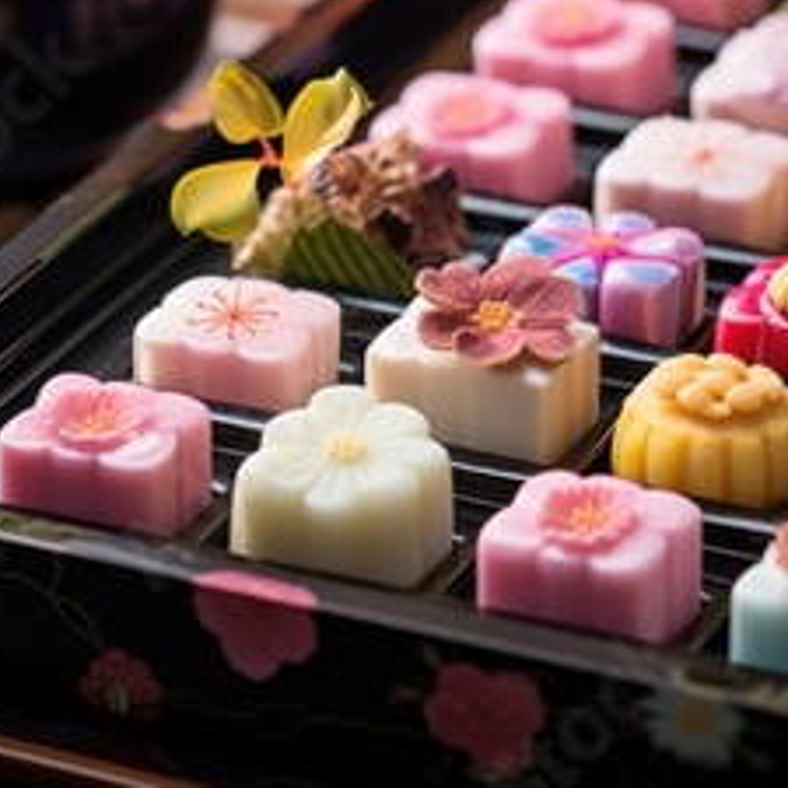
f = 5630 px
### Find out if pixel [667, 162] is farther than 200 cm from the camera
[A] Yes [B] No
B

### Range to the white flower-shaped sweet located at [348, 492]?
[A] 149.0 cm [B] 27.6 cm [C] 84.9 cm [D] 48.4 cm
C

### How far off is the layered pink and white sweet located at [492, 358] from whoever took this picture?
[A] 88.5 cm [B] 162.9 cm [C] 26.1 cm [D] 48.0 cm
A

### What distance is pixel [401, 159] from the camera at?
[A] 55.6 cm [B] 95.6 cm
B

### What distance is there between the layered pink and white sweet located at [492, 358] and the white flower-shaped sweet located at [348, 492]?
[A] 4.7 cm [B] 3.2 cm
A

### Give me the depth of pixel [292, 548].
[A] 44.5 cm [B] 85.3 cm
B

